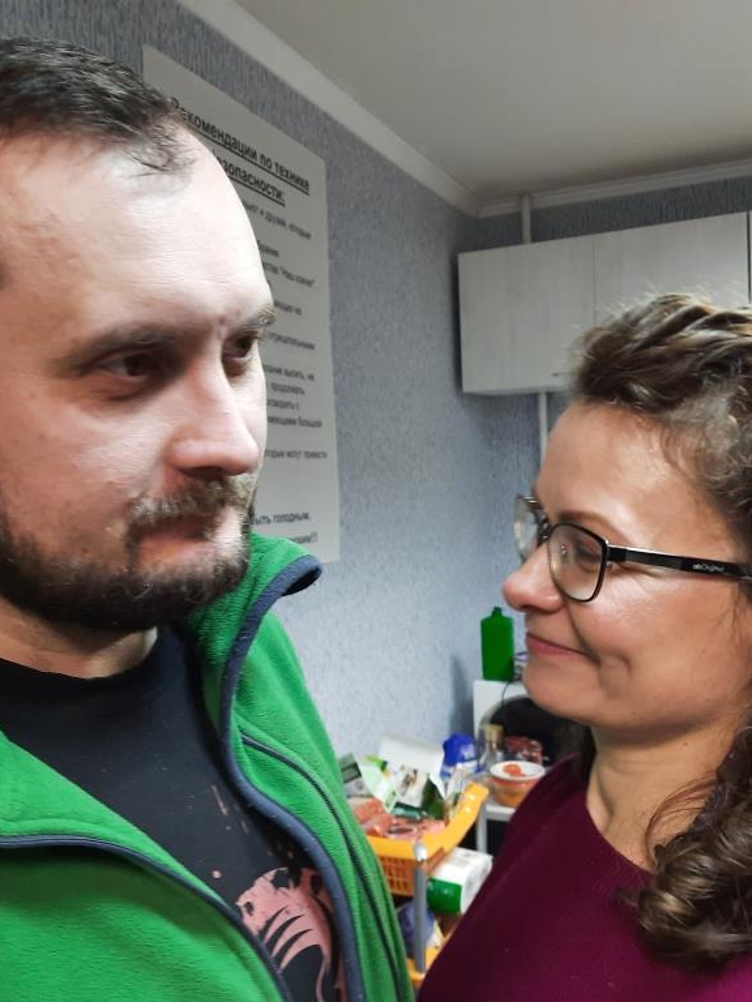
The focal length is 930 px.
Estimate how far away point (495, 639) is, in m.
2.592
